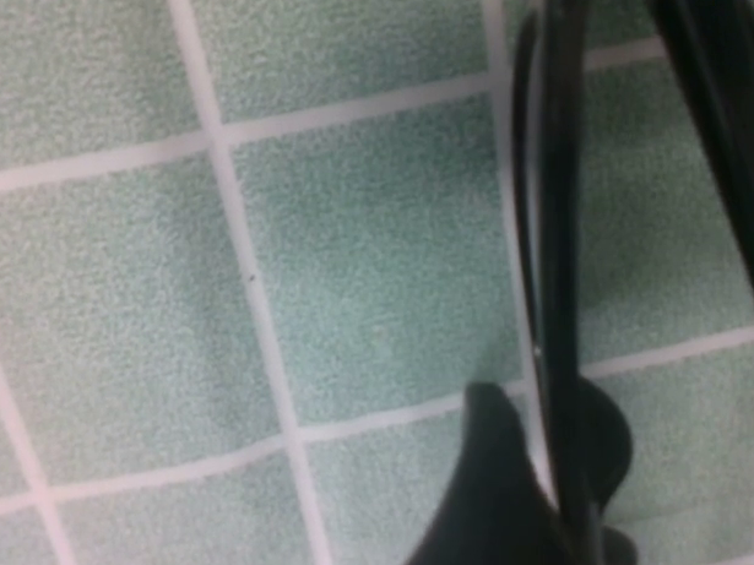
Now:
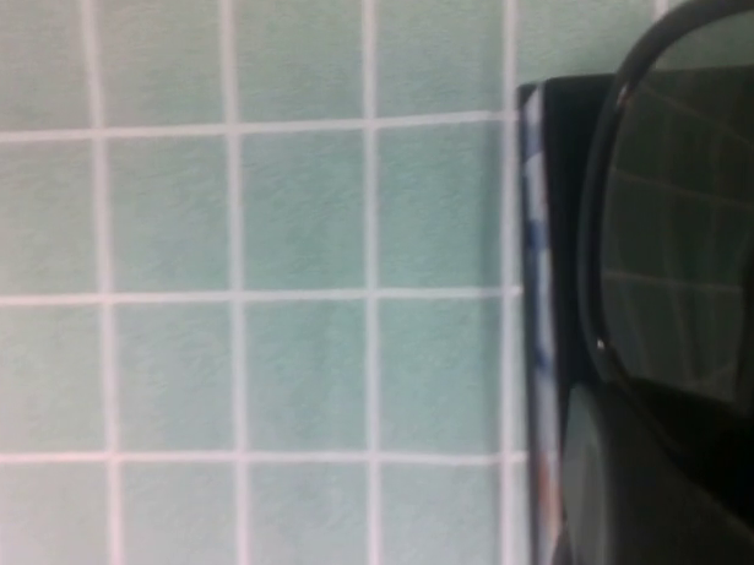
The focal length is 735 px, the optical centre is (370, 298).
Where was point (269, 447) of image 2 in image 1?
out of view
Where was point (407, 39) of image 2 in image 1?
out of view
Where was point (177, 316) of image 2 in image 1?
out of view
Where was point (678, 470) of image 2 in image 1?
on the gripper
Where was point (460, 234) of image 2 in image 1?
out of view
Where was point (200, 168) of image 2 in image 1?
out of view
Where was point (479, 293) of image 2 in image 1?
out of view
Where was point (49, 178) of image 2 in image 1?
out of view
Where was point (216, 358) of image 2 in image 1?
out of view
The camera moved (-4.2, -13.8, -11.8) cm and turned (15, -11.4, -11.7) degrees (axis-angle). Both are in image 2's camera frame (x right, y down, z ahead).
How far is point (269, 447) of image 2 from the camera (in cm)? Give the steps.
Same point in image 1: out of view, so can't triangulate
Depth ≈ 22.2 cm
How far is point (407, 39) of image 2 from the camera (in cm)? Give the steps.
Same point in image 1: out of view, so can't triangulate
Depth ≈ 20.8 cm
